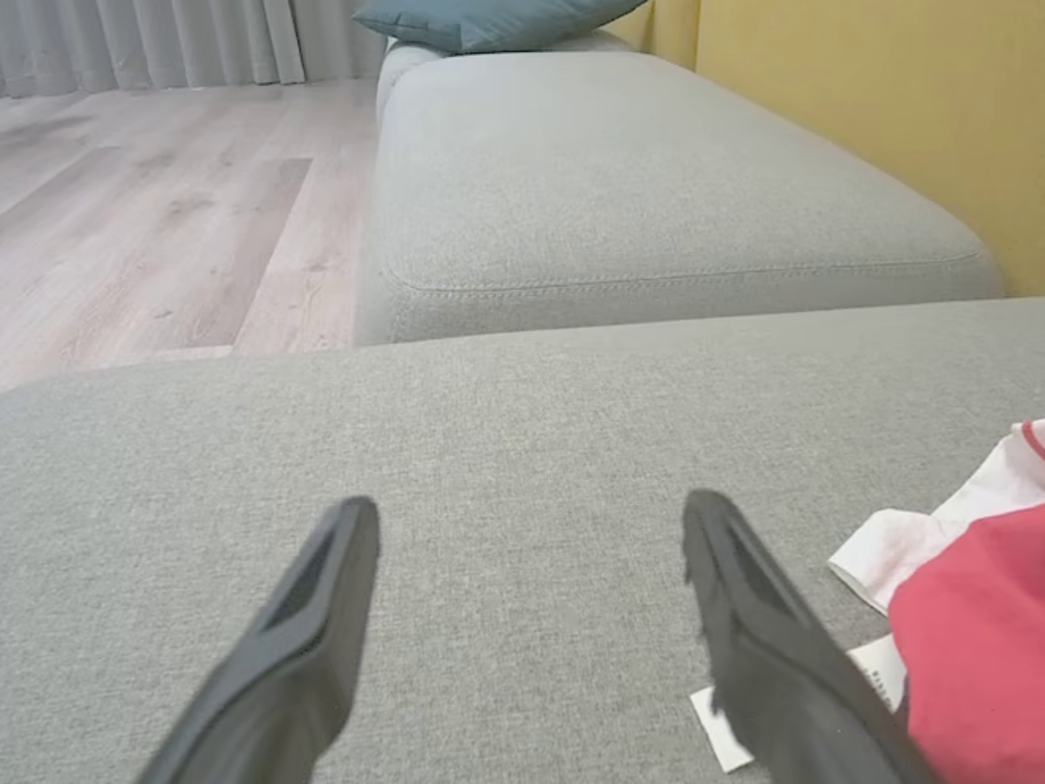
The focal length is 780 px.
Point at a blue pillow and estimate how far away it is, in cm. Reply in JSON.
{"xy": [509, 7], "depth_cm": 154.9}
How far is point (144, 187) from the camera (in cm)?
207.9
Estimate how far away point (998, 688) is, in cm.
19.3
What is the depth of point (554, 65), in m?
1.347
